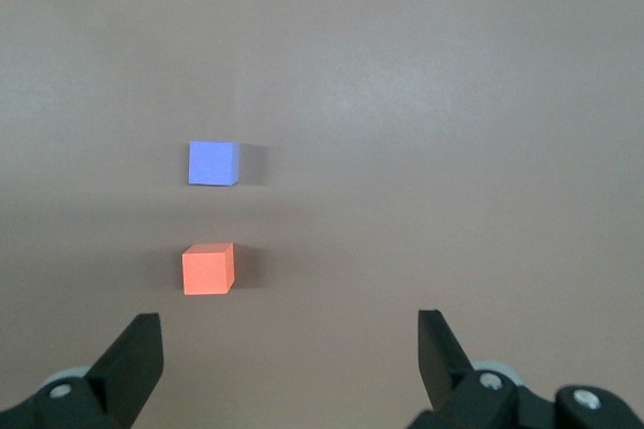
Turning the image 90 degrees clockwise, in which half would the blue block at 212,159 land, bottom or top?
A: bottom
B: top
B

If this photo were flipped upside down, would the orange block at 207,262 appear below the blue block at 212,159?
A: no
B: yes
A

